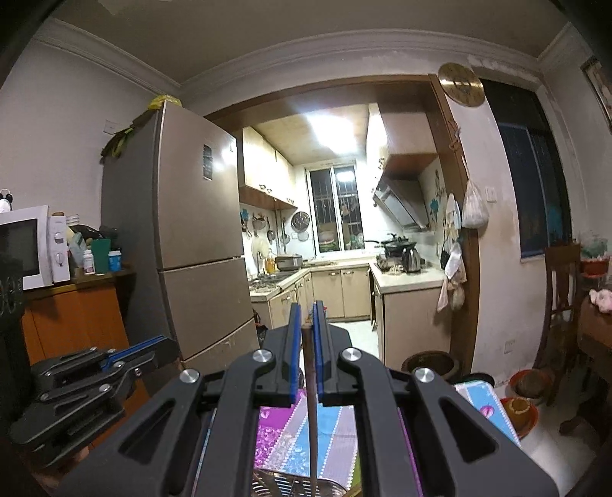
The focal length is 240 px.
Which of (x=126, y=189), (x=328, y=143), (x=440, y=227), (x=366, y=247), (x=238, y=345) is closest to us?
(x=126, y=189)

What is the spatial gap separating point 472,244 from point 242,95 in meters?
1.735

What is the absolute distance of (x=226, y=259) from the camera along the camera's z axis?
1093 millimetres

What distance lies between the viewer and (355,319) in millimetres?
3009

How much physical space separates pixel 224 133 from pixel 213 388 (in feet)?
4.292

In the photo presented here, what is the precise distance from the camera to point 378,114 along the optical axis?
58.37 inches

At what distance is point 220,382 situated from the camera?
6.8 centimetres

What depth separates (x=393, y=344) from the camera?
1.496m

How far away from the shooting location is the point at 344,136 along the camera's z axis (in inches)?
100.66

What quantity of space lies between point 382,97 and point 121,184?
64.73 inches

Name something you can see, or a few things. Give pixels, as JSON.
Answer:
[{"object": "white microwave", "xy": [27, 249]}, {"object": "orange cabinet", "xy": [73, 321]}]

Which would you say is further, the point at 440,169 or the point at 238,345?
the point at 440,169

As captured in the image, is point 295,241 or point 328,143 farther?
point 295,241

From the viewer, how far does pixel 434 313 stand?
1.413 meters

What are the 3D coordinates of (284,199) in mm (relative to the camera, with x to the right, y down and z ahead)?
(-283, -654, 2830)

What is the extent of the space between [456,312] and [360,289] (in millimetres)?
1650

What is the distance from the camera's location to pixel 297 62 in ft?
3.955

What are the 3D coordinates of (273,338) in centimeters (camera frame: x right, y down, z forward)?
(-1.4, 3.6, 9.4)
